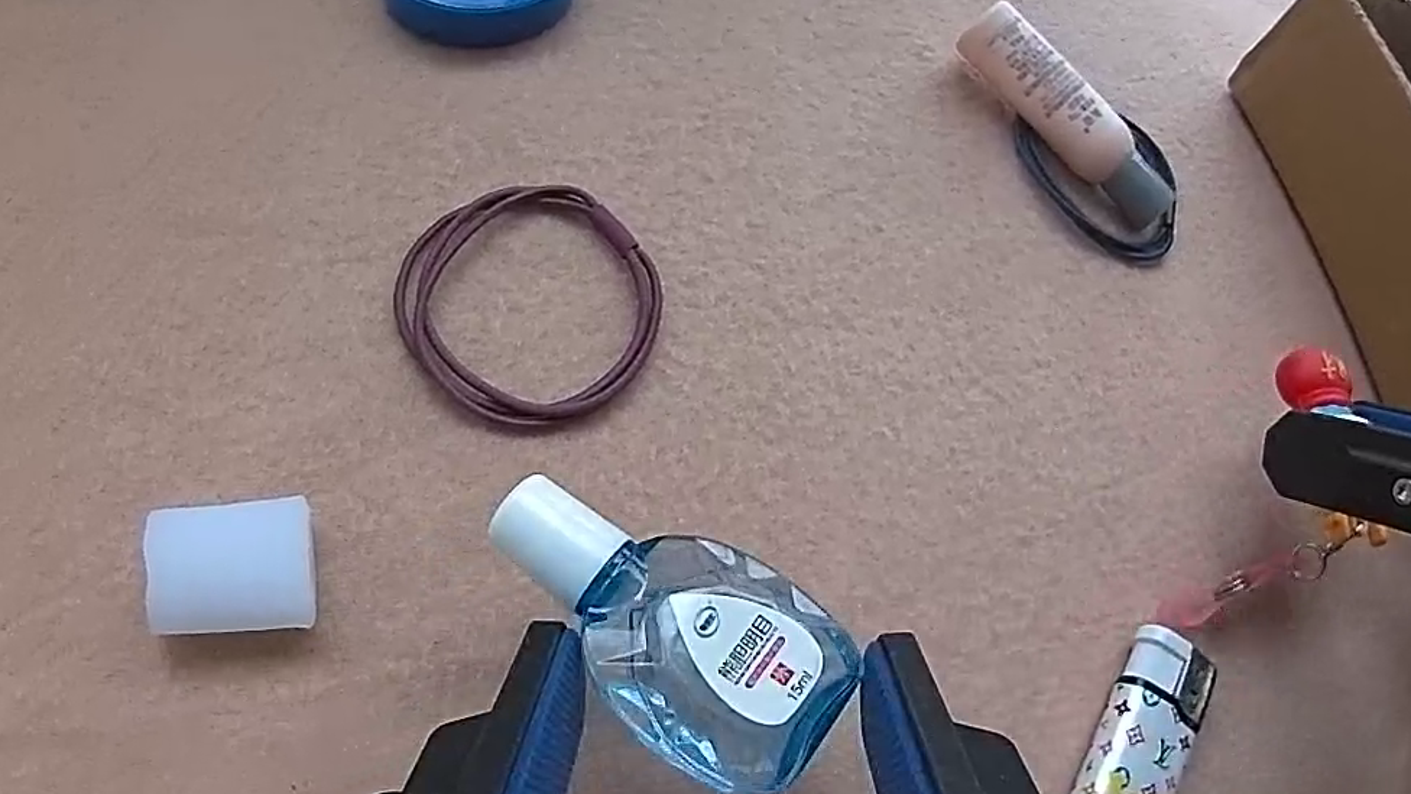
Toward the patterned lighter, the white foam block at (223, 567) must move in the image in this vertical direction: down.
The white foam block at (223, 567) is placed, relative to the bottle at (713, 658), to the left in this shot.
The patterned lighter, when compared with the white foam block at (223, 567) in the photo, sits on the right.
